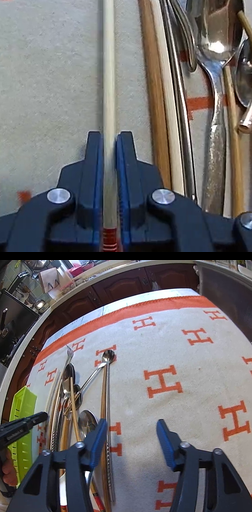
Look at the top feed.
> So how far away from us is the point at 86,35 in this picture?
5.8 inches
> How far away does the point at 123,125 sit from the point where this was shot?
5.7 inches
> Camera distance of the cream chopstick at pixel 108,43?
5.7 inches
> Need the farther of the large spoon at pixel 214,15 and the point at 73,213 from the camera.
the large spoon at pixel 214,15
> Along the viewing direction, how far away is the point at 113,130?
5.4 inches
